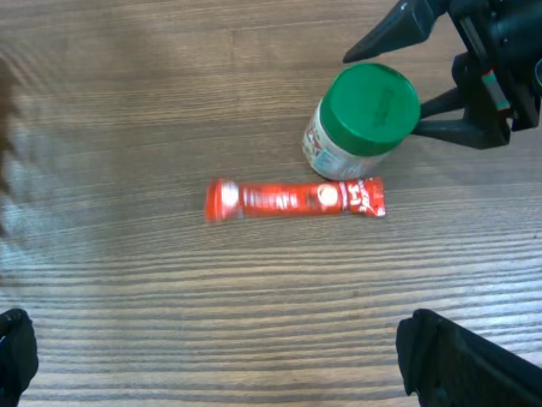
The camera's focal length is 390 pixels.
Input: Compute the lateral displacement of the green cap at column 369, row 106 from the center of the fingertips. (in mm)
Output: 105 mm to the right
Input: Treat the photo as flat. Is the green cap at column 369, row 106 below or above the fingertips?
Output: above
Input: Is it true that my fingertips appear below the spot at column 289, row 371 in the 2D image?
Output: no
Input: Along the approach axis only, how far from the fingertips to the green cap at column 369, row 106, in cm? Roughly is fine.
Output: 20 cm
